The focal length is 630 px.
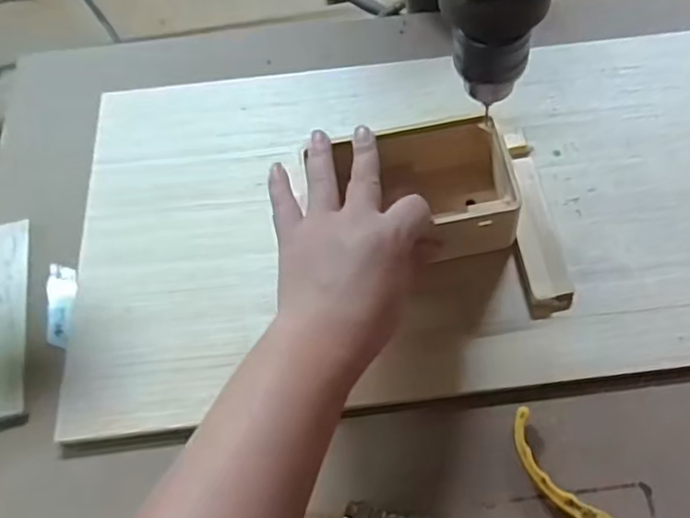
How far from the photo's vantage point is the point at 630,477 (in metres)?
0.342

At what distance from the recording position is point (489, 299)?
0.391 meters

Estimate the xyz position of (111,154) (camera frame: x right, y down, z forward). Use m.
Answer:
(-0.163, -0.074, 0.481)

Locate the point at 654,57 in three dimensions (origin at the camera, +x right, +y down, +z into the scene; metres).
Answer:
(0.234, -0.152, 0.448)

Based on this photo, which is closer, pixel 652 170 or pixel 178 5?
pixel 652 170

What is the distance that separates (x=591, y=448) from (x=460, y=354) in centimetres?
9.4

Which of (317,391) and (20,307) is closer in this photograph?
(317,391)

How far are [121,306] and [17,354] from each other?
0.229ft

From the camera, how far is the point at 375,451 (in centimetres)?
36.0

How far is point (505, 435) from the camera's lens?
1.186 feet

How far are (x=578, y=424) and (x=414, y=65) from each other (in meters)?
0.284

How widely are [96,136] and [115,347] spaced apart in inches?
6.68

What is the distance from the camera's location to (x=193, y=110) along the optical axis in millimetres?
487

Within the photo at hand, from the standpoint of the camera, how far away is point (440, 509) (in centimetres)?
35.1

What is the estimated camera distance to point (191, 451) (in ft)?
0.899

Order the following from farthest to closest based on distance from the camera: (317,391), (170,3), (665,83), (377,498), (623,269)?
(170,3)
(665,83)
(623,269)
(377,498)
(317,391)

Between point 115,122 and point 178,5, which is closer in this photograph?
point 115,122

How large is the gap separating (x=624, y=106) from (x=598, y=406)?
0.219 meters

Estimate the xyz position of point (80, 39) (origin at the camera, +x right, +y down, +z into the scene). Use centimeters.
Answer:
(-50.2, -42.7, 132.1)

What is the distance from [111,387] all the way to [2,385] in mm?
71

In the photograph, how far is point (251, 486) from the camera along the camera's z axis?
0.862 feet

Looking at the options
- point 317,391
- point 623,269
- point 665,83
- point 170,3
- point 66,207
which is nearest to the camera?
point 317,391

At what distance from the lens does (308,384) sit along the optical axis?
29.1cm
